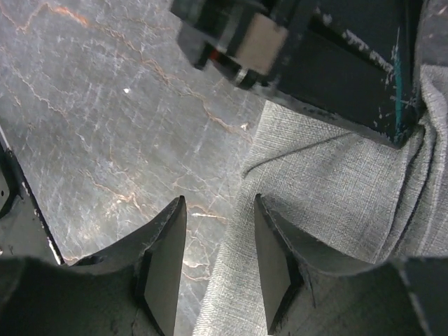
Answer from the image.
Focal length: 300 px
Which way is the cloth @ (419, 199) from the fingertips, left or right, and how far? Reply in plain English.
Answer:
In the left-right direction, the cloth @ (419, 199) is displaced from the claw by 3.5 inches right.
